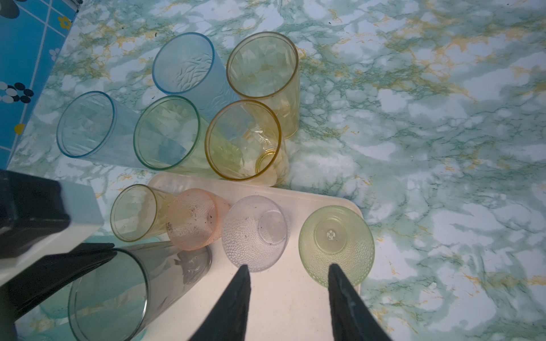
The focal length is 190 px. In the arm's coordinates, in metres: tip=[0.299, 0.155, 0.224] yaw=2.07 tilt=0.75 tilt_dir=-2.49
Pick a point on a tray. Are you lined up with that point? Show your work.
Tray: at (289, 309)
Where the gripper would land, going straight down: (301, 246)
Gap right in the image ≈ -0.027 m
Gap up in the image ≈ -0.092 m
Image right, in the arm's axes = (cos(yaw), sin(yaw)) = (cos(2.07), sin(2.07)) = (-0.479, 0.878)
Image up, in the arm's axes = (-sin(yaw), cos(yaw)) = (-0.878, -0.479)
Move = gap right × image right + gap up × image up = -0.027 × (-0.479, 0.878) + (-0.092) × (-0.878, -0.479) = (0.094, 0.020) m
New position = tip + move = (0.299, 0.155) + (0.094, 0.020) = (0.393, 0.175) m
Length of the move = √(0.094² + 0.020²) = 0.096 m
Lined up (within 0.02 m)? 0.096 ≥ 0.02, so no
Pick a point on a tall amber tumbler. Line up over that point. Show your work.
Tall amber tumbler: at (256, 62)
Where the gripper would land, going straight down: (301, 246)
Gap right in the image ≈ -0.049 m
Gap up in the image ≈ 0.205 m
Image right, in the arm's axes = (cos(yaw), sin(yaw)) = (cos(2.07), sin(2.07)) = (-0.479, 0.878)
Image up, in the arm's axes = (-sin(yaw), cos(yaw)) = (-0.878, -0.479)
Move = gap right × image right + gap up × image up = -0.049 × (-0.479, 0.878) + 0.205 × (-0.878, -0.479) = (-0.157, -0.141) m
New position = tip + move = (0.299, 0.155) + (-0.157, -0.141) = (0.142, 0.014) m
Length of the move = √((-0.157)² + (-0.141)²) = 0.211 m
Already lined up (within 0.02 m)? 0.211 ≥ 0.02, so no
